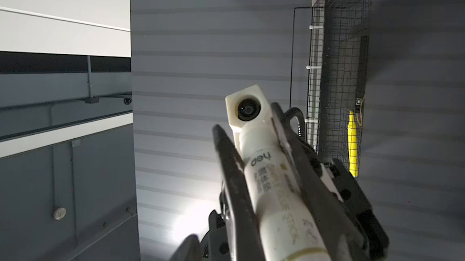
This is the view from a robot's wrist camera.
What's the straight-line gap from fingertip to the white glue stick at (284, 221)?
1.7 cm.

